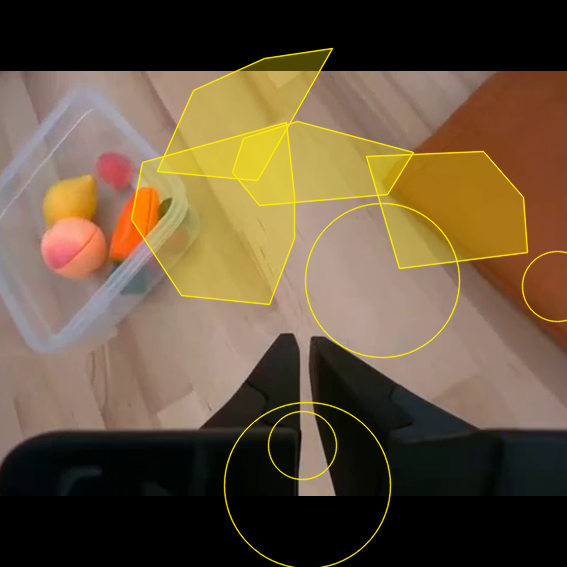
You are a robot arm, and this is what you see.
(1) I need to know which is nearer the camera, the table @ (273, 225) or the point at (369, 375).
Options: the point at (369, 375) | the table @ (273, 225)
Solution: the point at (369, 375)
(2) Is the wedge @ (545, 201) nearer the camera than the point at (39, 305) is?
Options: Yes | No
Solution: Yes
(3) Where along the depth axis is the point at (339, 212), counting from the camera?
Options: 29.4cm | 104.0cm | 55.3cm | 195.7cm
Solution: 29.4cm
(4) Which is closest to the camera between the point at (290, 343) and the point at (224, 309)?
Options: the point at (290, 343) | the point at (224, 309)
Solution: the point at (290, 343)
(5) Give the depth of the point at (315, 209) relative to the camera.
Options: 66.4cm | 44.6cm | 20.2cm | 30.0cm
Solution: 30.0cm
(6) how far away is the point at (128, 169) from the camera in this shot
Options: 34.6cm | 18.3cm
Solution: 34.6cm
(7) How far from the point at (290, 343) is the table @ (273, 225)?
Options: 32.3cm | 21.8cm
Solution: 21.8cm
